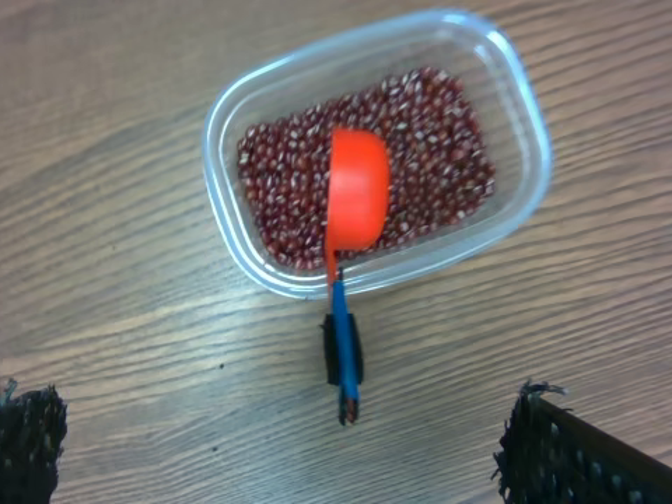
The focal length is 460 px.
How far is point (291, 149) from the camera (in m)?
0.257
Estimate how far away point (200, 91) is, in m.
0.294
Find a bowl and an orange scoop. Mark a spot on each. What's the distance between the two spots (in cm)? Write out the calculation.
Bowl: pixel (448, 39), depth ~ 22.6 cm
Orange scoop: pixel (360, 168), depth ~ 21.3 cm
Offset in the image plane ~ 8.1 cm
Depth offset = 22.6 - 21.3 = 1.3 cm
Straight-line distance = sqrt(offset in the image plane**2 + depth offset**2) = sqrt(8.1**2 + 1.3**2) = 8.2 cm
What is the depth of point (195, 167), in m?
0.291
